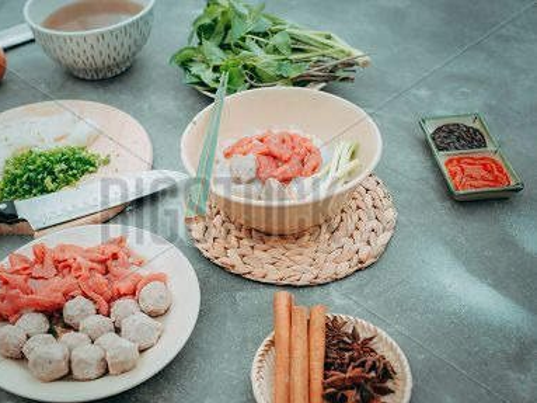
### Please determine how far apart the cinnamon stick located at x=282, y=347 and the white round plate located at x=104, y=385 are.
170 millimetres

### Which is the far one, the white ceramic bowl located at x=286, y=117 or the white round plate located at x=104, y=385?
the white ceramic bowl

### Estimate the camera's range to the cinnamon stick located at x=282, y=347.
864 millimetres

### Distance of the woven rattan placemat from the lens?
988 millimetres

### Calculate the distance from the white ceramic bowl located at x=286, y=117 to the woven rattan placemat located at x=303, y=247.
176 millimetres

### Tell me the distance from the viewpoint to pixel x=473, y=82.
1217 millimetres

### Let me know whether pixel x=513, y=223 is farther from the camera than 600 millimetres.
yes

